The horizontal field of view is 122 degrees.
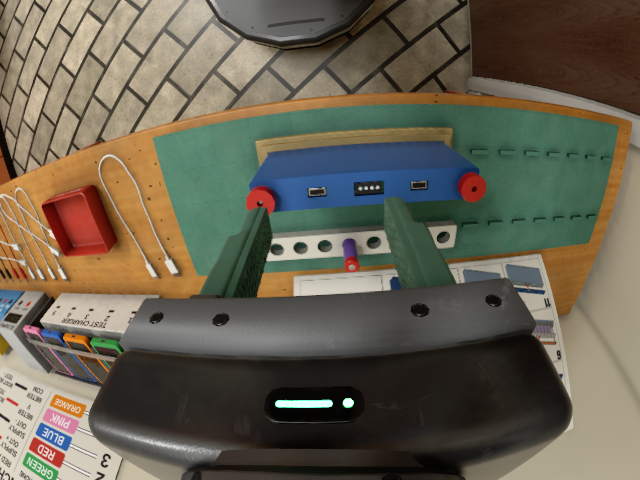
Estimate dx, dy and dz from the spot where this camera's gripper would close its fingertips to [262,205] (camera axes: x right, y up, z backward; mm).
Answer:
(-53, 17, -88)

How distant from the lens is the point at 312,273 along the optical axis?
45.0 cm

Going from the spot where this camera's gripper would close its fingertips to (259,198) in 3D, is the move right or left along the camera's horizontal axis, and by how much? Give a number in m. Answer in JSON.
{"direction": "left", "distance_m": 0.054}

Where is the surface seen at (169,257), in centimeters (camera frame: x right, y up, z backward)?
(-23.9, -2.8, -43.6)

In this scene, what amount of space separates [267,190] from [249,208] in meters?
0.022

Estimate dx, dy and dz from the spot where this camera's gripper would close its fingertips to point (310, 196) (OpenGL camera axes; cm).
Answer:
(-1.2, 2.6, -9.8)

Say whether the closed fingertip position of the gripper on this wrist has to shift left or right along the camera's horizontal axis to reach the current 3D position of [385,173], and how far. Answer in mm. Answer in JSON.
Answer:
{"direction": "right", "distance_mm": 52}

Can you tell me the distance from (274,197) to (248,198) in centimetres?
2.2

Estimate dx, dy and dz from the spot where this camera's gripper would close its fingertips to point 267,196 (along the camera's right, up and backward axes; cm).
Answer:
(-4.7, 2.4, -8.2)

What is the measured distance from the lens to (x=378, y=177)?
0.248m

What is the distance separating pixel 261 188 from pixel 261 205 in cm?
1.5

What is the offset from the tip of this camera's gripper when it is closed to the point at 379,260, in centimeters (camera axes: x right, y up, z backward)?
(8.3, -4.2, -26.8)

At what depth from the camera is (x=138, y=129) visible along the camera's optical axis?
3.600 ft

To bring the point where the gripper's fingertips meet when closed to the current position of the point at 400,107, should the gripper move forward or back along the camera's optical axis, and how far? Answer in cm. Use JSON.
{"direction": "forward", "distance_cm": 15.3}

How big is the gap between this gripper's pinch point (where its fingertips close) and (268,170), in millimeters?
134

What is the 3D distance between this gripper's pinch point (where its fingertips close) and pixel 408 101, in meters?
0.235

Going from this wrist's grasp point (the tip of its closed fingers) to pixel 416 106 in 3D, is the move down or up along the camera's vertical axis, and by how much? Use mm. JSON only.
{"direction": "up", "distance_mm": 144}

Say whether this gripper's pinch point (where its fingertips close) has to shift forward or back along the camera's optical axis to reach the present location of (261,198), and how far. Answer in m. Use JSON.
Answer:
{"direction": "forward", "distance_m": 0.083}

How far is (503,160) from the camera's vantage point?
34.2cm

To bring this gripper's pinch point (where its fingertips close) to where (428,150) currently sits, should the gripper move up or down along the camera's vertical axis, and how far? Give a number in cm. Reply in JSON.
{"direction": "up", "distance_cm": 8.1}
